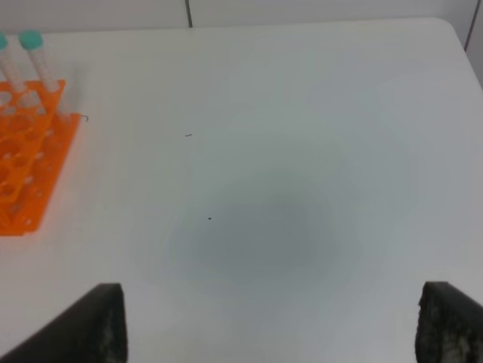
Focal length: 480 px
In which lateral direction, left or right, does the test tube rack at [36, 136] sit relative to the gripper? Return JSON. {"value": "left"}
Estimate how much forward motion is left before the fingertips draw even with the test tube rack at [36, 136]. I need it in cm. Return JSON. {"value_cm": 37.0}
